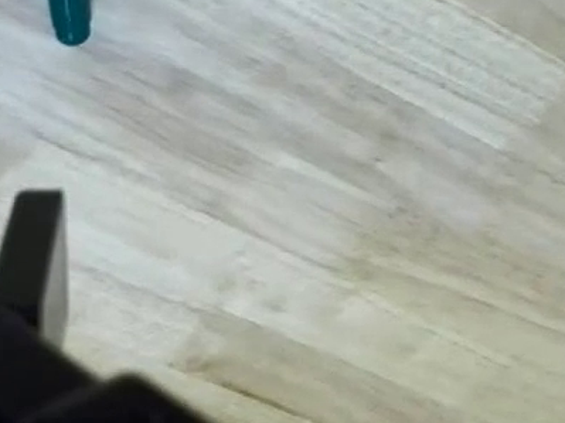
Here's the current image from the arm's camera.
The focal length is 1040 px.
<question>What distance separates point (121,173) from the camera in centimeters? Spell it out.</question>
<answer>Forty-seven centimetres.</answer>
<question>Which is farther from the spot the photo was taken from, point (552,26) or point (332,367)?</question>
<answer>Point (332,367).</answer>
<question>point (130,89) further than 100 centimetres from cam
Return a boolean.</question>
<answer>False</answer>
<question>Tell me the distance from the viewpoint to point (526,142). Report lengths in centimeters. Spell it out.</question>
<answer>Forty-nine centimetres.</answer>
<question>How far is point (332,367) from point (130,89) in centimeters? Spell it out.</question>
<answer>Twenty-one centimetres.</answer>
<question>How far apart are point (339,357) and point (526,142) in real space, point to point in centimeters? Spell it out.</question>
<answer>Sixteen centimetres.</answer>
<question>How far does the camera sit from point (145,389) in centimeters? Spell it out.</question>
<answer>Ten centimetres.</answer>
